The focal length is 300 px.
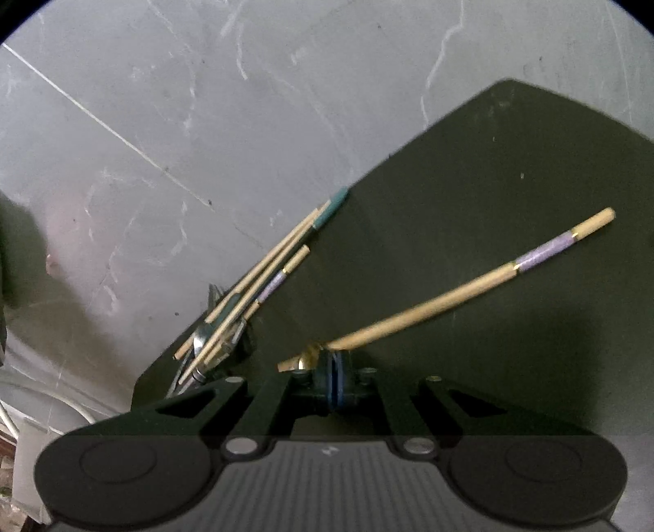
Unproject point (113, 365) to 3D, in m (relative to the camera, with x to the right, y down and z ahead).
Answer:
(-0.367, 0.140, 0.395)

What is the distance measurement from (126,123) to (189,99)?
63 millimetres

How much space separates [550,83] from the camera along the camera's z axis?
214 millimetres

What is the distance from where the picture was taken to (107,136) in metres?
0.191

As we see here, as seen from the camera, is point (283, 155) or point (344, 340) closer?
point (344, 340)

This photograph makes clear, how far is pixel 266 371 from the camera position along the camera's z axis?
22.0 cm

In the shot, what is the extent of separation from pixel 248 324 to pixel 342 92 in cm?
22.1

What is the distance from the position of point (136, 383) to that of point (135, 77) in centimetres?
46.5

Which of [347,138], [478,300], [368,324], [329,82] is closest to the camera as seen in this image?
[478,300]

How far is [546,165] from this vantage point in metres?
0.150

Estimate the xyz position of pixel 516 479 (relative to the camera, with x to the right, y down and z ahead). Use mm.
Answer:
(33, 36, 39)

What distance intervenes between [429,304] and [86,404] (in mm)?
733

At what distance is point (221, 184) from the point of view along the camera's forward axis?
0.255m

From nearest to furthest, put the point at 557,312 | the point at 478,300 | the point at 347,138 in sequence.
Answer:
the point at 557,312 < the point at 478,300 < the point at 347,138

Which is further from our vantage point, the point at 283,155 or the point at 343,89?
the point at 283,155

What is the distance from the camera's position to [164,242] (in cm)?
28.0

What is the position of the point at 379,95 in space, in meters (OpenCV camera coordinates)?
(0.040, -0.160, 0.224)

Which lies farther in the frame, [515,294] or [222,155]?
[222,155]

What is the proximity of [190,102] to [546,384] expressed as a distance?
0.979ft

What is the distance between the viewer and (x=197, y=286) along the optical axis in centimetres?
32.7

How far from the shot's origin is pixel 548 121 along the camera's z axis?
0.529ft

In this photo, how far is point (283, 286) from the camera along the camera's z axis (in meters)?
0.265

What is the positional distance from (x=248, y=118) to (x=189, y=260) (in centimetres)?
16.3
